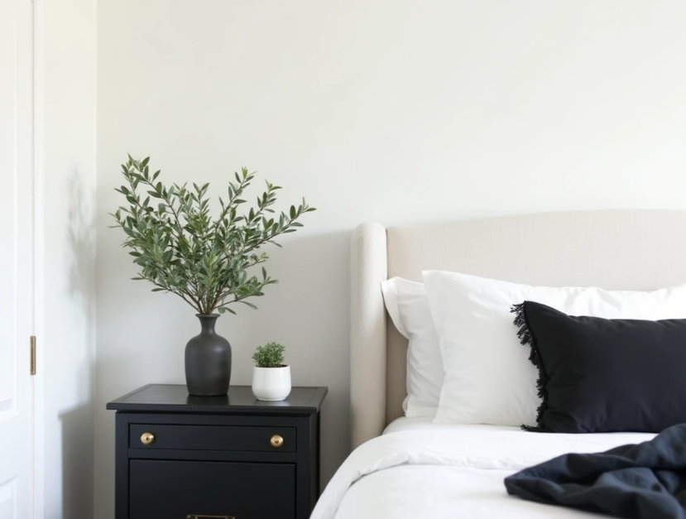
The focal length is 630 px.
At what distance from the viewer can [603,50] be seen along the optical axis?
220 centimetres

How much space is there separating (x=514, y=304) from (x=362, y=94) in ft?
3.05

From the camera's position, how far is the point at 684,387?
1533 mm

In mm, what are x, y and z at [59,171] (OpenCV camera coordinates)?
(-912, -282, 2020)

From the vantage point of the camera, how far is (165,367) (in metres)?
2.26

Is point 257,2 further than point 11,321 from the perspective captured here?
Yes

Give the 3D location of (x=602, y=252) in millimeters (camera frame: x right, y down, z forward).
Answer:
(860, -22, 2088)

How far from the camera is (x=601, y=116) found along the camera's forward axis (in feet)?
7.21

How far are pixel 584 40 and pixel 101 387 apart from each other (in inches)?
83.2

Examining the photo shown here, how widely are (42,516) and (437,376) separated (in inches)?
49.9

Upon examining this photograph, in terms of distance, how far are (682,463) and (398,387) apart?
112 centimetres

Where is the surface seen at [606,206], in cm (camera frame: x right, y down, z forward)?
(92, -18, 218)

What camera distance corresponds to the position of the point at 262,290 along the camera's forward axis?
2244 millimetres

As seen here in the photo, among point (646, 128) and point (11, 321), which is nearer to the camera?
point (11, 321)

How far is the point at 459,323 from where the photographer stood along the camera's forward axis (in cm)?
183

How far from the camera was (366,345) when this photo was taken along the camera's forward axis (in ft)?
6.42

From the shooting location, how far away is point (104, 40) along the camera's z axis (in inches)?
91.2

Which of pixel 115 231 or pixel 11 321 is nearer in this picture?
pixel 11 321

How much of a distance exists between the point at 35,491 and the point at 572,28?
2.30 metres

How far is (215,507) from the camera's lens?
1.80 m

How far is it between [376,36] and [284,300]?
3.28ft
